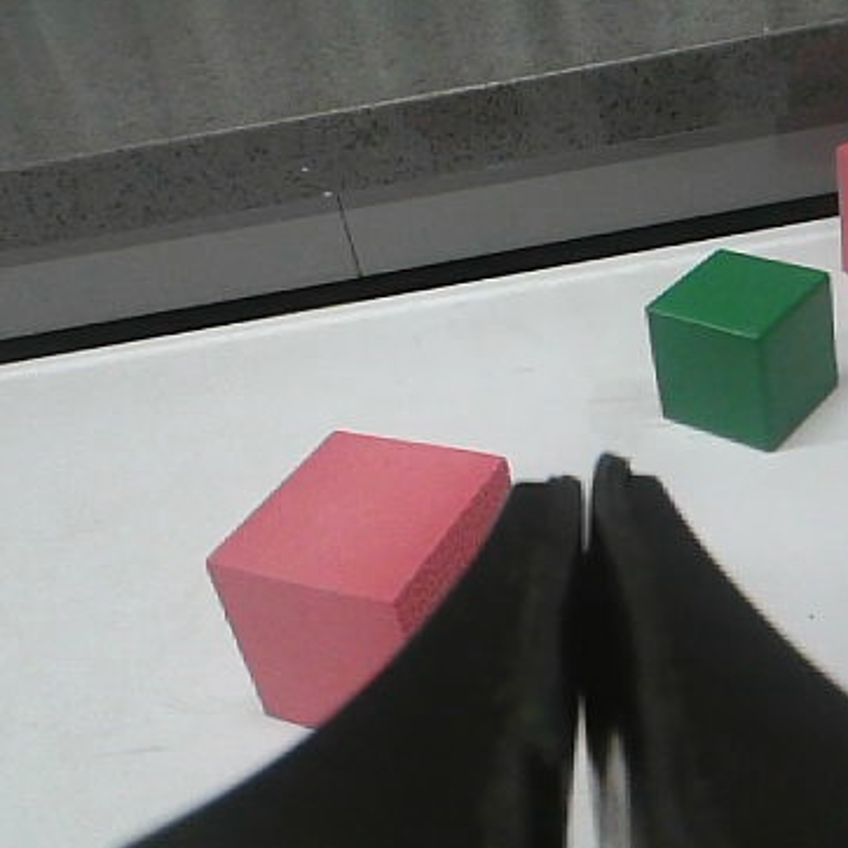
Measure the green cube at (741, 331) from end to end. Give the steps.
Actual size ≈ 6.9 cm
Edge pixels: (741, 254), (741, 441)
Size in the image = 441 - 254 = 187 px
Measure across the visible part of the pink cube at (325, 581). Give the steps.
Actual size ≈ 8.0 cm
Edge pixels: (246, 661), (456, 451)
Size in the image = sqrt((456 - 246)^2 + (661 - 451)^2) = 297 px
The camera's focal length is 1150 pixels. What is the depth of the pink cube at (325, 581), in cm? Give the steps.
Distance from the camera = focal length * actual size / size in the image = 1150 * 8.0 / 297 = 31.0 cm
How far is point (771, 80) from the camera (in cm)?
50.6
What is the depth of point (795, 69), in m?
0.504
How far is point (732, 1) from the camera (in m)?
0.549
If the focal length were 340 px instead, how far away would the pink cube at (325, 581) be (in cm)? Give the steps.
Distance from the camera = focal length * actual size / size in the image = 340 * 8.0 / 297 = 9.2 cm
